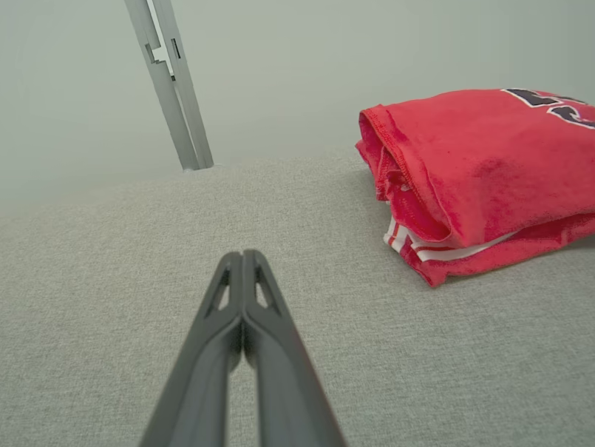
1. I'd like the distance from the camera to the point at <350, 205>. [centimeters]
36.3 centimeters
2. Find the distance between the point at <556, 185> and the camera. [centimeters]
27.2 centimeters
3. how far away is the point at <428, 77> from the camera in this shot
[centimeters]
74.7 centimeters
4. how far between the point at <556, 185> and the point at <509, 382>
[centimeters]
13.7 centimeters
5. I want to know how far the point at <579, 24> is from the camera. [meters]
0.720 meters
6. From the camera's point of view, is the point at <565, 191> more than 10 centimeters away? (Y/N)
Y
